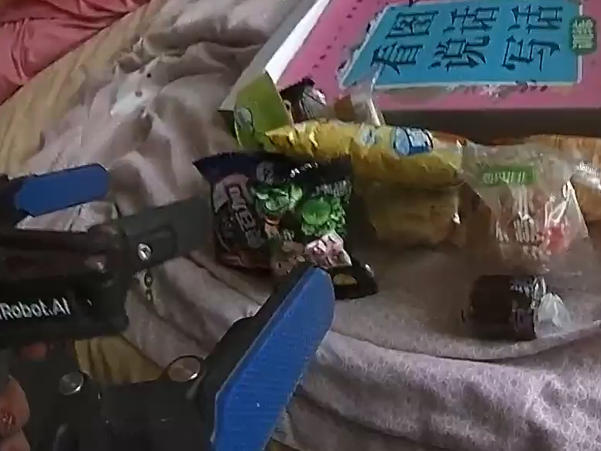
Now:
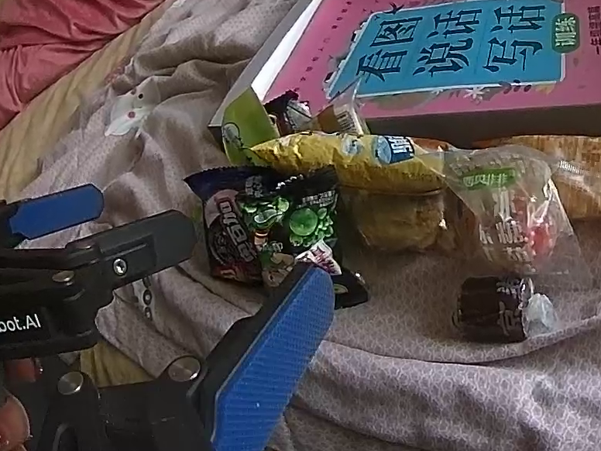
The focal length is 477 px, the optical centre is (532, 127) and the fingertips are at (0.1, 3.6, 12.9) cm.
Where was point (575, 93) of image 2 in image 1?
[592, 95]
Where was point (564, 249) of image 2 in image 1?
[578, 251]
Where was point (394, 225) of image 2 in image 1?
[407, 219]
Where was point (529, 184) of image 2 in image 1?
[548, 183]
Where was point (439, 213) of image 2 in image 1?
[453, 208]
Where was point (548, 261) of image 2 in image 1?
[562, 261]
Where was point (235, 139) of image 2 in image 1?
[248, 124]
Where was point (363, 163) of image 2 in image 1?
[380, 154]
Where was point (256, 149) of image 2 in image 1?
[271, 135]
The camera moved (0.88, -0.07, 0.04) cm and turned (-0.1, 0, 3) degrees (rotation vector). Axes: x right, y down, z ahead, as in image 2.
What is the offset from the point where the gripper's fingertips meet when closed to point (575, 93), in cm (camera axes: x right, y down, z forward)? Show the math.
In image 1: (592, 95)
Lens distortion: small
Without the rotation = (592, 95) rotated by (0.1, 0, -3) degrees = (590, 91)
Parallax in x = 590 - 575 = 15 px
Pixels from centre = 590 - 532 = 58 px
Depth = (focal length · move right - pixels from centre · move ahead) / parallax = (477 · 0.88 - 58 · 0.04) / 15 = (419.76 - 2.32) / 15 = 417.44 / 15 = 27.8 cm
Right of the camera = (x - centre x) · depth / focal length = (575 - 532) · 27.8 / 477 = 2.5 cm
Down from the camera = (y - centre y) · depth / focal length = (93 - 127) · 27.8 / 477 = -2.0 cm
Offset = (right, down, depth) - fingertips = (2.5, -2.0, 27.8) - (0.1, 3.6, 12.9) = (2.4, -5.6, 14.9) cm
Between the fingers? no
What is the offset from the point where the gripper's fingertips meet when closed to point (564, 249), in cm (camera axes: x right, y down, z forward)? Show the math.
In image 1: (578, 251)
Lens distortion: small
Without the rotation = (578, 251) rotated by (0.1, 0, -3) degrees = (584, 248)
Parallax in x = 584 - 564 = 20 px
Pixels from centre = 584 - 532 = 52 px
Depth = (focal length · move right - pixels from centre · move ahead) / parallax = (477 · 0.88 - 52 · 0.04) / 20 = (419.76 - 2.08) / 20 = 417.68 / 20 = 20.9 cm
Right of the camera ≈ 1.4 cm
Down from the camera ≈ 5.5 cm
Offset = (right, down, depth) - fingertips = (1.4, 5.5, 20.9) - (0.1, 3.6, 12.9) = (1.3, 1.9, 8.0) cm
Between the fingers? no
